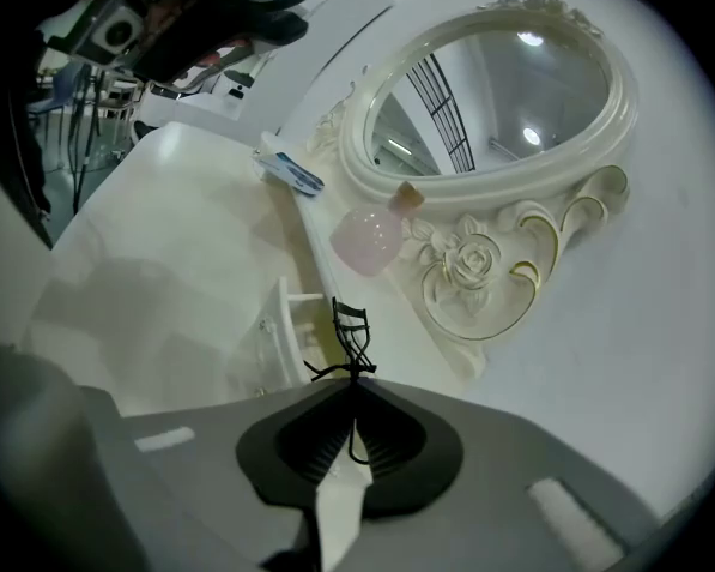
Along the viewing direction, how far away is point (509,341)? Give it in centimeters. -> 16.7 centimetres.
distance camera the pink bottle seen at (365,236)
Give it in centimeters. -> 18.8 centimetres.
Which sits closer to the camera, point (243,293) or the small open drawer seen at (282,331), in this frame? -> The small open drawer seen at (282,331).
